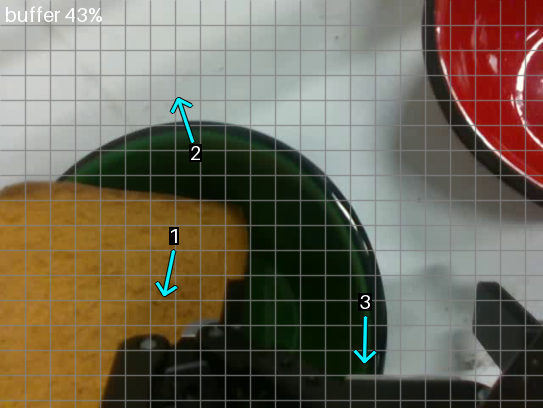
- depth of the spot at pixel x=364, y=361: 19.0cm.
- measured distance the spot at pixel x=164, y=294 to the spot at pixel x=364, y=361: 7.7cm.
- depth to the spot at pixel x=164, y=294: 18.4cm.
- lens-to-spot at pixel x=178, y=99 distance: 27.7cm.
